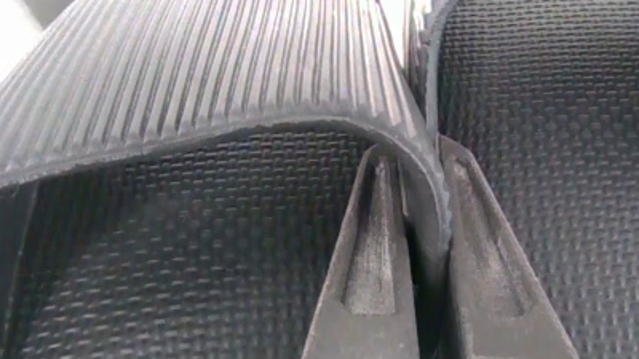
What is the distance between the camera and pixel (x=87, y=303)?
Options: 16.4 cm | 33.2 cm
16.4 cm
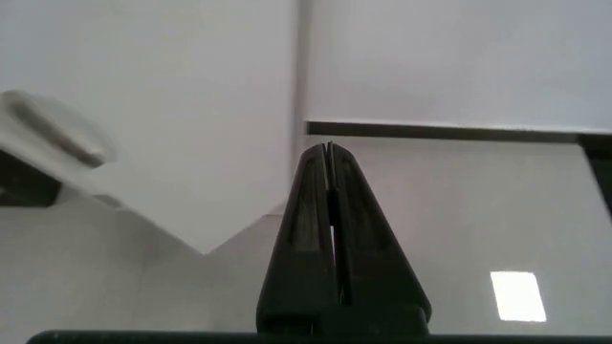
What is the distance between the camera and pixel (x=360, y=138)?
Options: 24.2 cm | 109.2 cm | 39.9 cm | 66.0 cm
109.2 cm
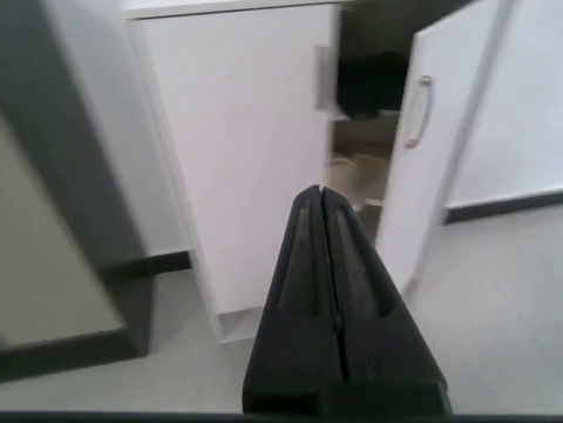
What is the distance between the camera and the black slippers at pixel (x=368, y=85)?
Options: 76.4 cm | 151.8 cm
76.4 cm
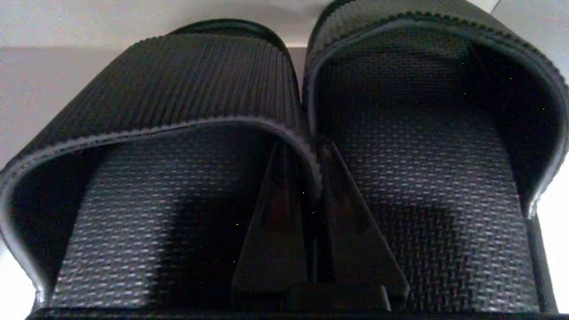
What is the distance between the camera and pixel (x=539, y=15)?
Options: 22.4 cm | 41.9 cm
22.4 cm
